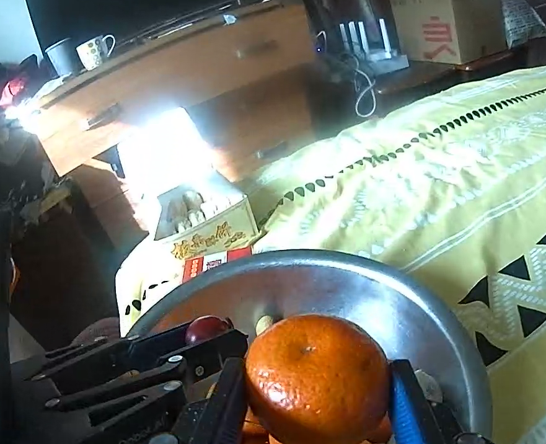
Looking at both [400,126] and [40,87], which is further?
[40,87]

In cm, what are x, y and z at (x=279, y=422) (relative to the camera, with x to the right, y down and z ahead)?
(0.1, 5.6, 9.6)

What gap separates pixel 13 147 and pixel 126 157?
0.727m

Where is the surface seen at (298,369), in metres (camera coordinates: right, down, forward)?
(0.007, 0.041, 0.100)

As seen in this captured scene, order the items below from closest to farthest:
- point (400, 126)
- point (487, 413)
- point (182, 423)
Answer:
point (182, 423) < point (487, 413) < point (400, 126)

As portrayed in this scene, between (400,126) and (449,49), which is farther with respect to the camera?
(449,49)

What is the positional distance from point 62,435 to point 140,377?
4.8cm

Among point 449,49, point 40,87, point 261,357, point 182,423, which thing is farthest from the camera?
point 449,49

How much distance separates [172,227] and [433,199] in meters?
0.350

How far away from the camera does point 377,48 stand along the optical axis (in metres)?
1.402

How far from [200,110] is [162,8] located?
0.407 meters

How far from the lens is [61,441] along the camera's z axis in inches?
3.87

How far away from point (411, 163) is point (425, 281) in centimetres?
26.0

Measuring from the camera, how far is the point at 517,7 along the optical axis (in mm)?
1370

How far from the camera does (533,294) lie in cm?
32.0

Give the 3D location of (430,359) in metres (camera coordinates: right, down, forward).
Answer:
(0.122, 0.105, 0.264)

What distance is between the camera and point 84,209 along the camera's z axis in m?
1.117

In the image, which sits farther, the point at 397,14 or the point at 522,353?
the point at 397,14

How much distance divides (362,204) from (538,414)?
13.84 inches

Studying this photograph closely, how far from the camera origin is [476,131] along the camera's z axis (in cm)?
60.3

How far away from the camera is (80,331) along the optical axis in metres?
1.198

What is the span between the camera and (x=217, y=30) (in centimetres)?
92.0

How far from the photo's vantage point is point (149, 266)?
529 millimetres
